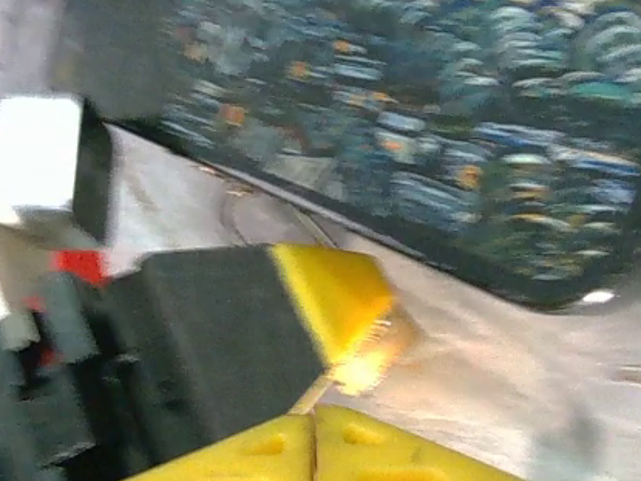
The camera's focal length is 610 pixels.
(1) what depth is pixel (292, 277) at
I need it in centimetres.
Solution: 15.6 cm.
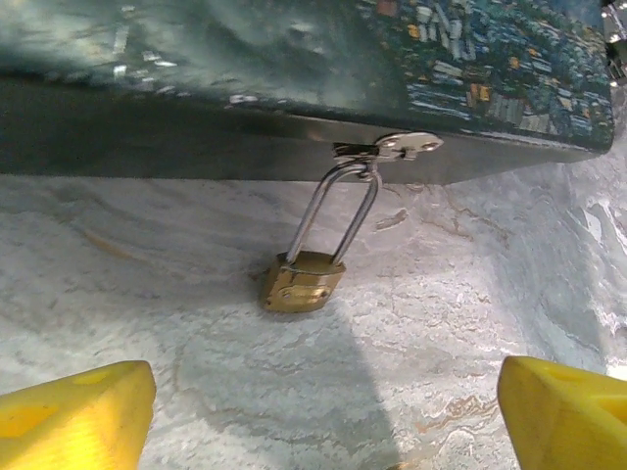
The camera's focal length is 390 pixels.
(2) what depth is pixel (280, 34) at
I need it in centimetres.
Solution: 8.3 cm.
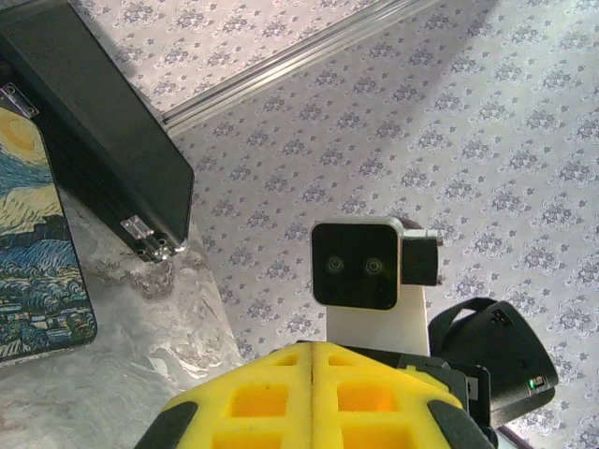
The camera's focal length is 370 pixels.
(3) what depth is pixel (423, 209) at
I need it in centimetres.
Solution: 71.9 cm.
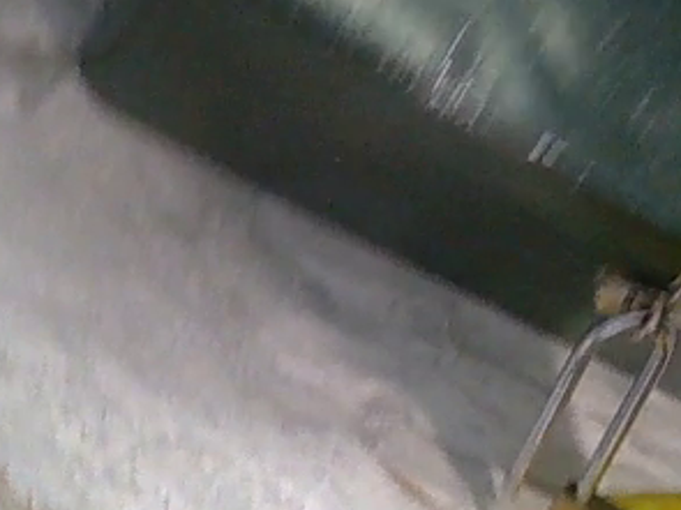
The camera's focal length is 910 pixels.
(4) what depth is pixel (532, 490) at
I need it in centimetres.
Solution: 24.5 cm.
